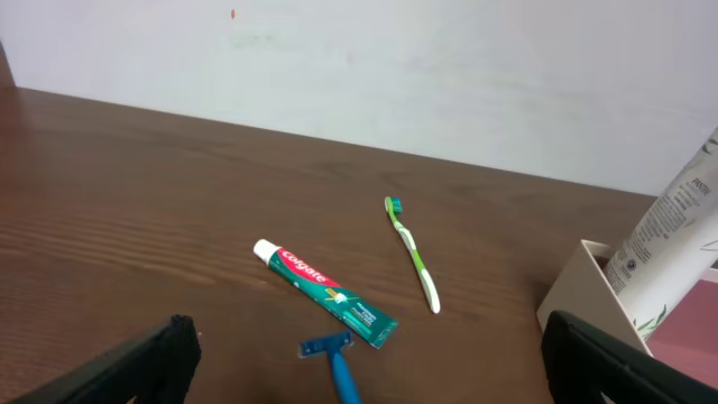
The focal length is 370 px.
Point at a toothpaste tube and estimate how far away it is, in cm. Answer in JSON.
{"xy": [373, 324], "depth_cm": 29.2}
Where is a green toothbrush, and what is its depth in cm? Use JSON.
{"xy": [393, 203], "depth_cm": 45.3}
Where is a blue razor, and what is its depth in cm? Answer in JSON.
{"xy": [330, 343], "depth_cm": 28.1}
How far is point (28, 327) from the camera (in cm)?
25.4
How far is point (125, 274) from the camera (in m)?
0.307
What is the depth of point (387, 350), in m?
0.288
